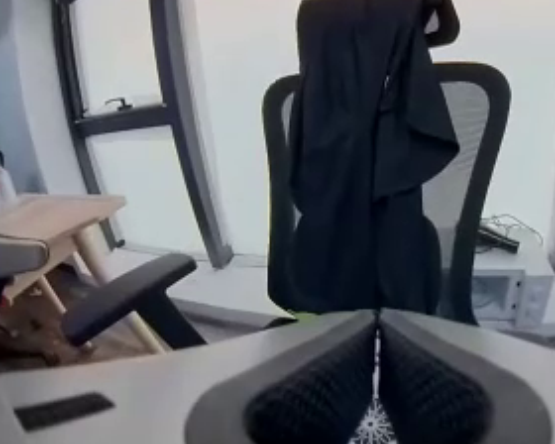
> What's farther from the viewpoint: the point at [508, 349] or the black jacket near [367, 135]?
The black jacket near [367, 135].
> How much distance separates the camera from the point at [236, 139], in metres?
About 1.321 m.
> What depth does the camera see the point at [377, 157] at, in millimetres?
About 491 mm.
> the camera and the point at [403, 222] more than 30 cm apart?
Yep.
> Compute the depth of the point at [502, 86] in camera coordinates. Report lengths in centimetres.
About 36.5 cm.
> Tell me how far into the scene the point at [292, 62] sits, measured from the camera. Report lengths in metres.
About 1.042 m.
